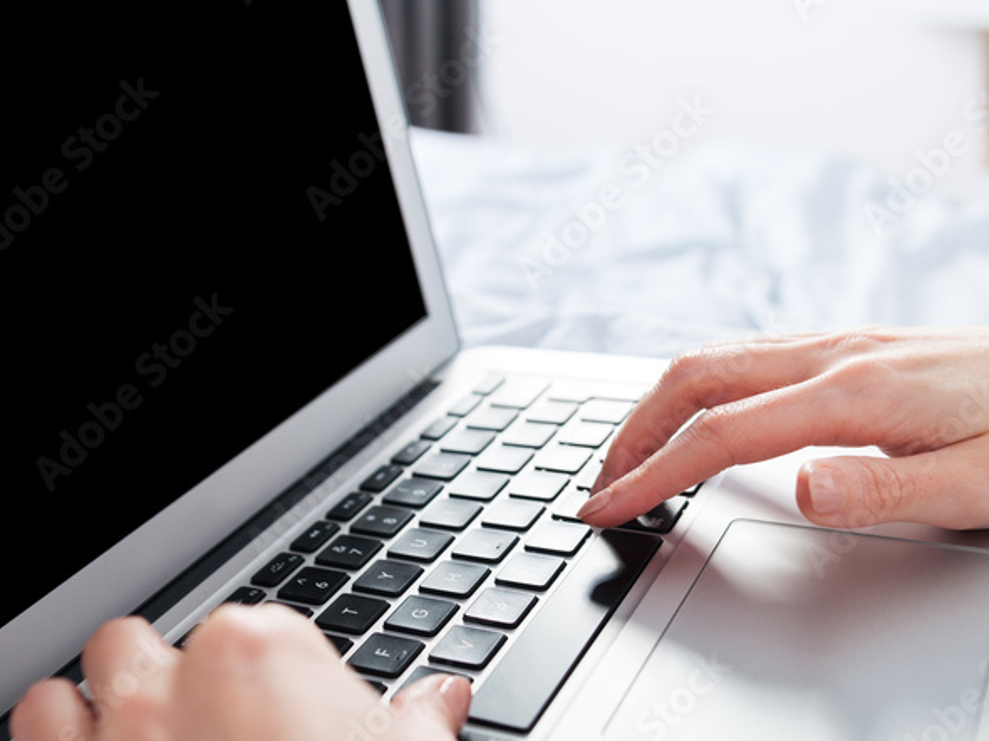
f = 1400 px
What is the Euclidean distance between the black key @ <562, 631> and the laptop keyboard @ <461, 565>?

Approximately 41 millimetres.

